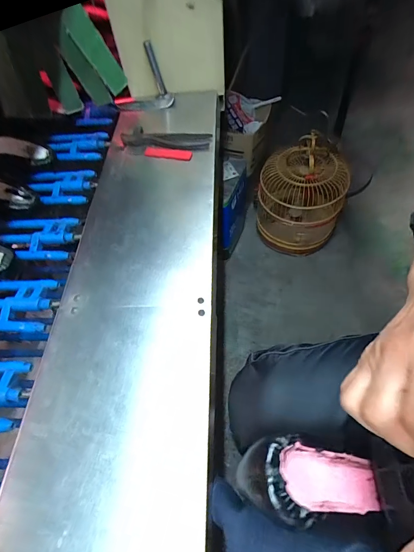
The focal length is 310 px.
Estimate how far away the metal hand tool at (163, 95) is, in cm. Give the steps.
Opposite edges: (146, 40), (146, 110)
Real size parallel to the image plane ≈ 16.3 cm
Size in pixels = 110 − 40 = 70 px
Depth = focal length × real size / size in pixels = 310 × 16.3 / 70 = 72.2 cm
